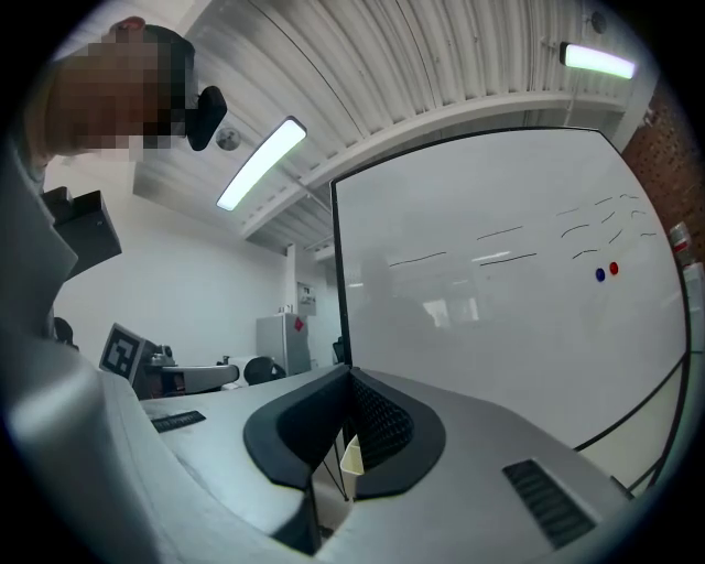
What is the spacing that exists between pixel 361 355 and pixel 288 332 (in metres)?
2.11

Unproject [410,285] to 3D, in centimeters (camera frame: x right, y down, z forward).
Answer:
(13.0, 1.2, 36.8)

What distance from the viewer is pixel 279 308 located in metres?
2.91

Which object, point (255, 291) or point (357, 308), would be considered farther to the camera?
point (255, 291)

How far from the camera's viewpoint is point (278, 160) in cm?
117.0

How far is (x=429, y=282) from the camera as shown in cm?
35.2

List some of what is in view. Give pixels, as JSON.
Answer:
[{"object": "box", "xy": [350, 456]}]

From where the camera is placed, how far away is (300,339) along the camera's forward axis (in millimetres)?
2348

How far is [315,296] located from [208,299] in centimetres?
197.5

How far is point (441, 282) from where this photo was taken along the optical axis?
34.0 centimetres

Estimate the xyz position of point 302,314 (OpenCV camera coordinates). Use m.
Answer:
(-0.962, 0.639, 3.044)

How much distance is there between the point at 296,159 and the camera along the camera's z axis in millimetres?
1616

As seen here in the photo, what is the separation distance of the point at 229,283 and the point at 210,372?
2.73 metres

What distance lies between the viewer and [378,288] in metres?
0.40

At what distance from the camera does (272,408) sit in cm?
6.4

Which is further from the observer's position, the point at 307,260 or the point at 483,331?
the point at 307,260

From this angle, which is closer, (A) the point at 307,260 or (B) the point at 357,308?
(B) the point at 357,308

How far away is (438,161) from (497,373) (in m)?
0.57
